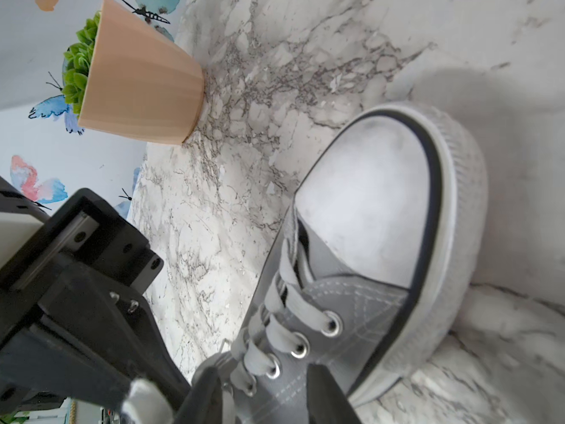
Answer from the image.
### robot gripper, avoid the sneaker @ (369, 268): which vertical image direction?
A) up
B) down
B

### Getting the sneaker @ (369, 268) to the tan pot @ (143, 99) means moving it which way on screen, right or left?
A) left
B) right
A

### Please state whether the tan pot @ (143, 99) is down or up from the sneaker @ (369, 268) in the image frame.
A) up
B) down
A

### Along the camera's depth axis, is the tan pot @ (143, 99) farther or closer than the sneaker @ (369, 268)?
A) closer
B) farther
B

